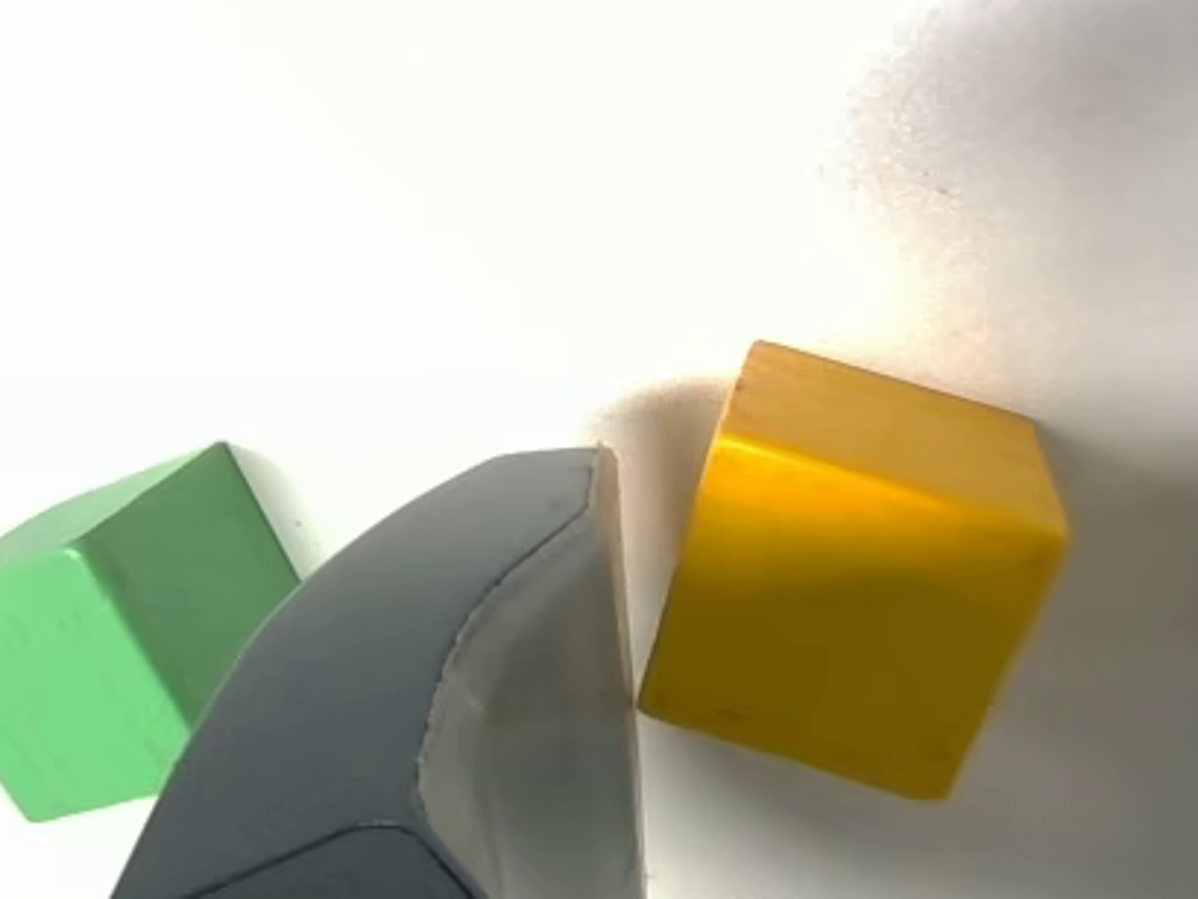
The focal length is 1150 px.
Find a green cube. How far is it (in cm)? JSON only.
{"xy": [80, 639], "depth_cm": 16.0}
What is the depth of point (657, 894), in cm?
21.0
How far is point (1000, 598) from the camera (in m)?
0.119
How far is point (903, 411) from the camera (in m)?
0.143
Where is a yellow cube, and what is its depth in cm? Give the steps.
Pixel: (877, 537)
Edges: (688, 523), (1028, 624)
Apparent size = sqrt((1028 - 688)^2 + (624 - 523)^2) = 355 px
Physical size ≈ 3.7 cm
Distance from the camera = focal length * physical size / apparent size = 1150 * 3.7 / 355 = 12.0 cm
